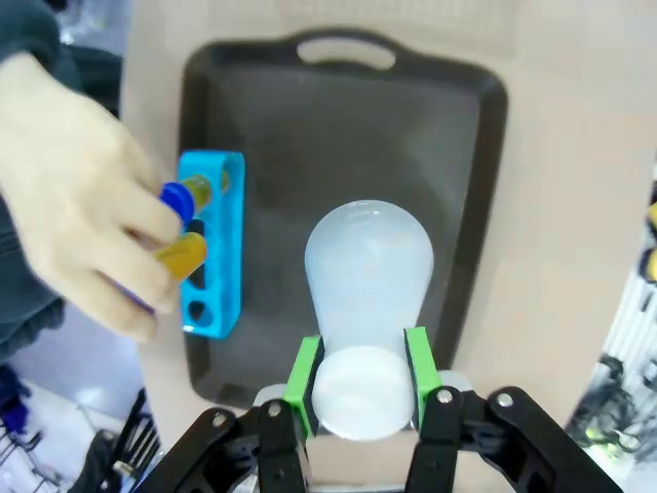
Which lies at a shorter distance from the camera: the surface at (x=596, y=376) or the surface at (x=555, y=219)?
the surface at (x=555, y=219)

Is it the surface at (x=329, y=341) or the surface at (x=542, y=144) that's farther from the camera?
the surface at (x=542, y=144)

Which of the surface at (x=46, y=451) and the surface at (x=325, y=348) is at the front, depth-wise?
the surface at (x=325, y=348)

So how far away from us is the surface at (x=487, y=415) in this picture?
9.4 cm

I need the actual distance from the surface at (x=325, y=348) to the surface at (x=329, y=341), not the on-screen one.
0.5 cm

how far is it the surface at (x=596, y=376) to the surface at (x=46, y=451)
358.7 cm

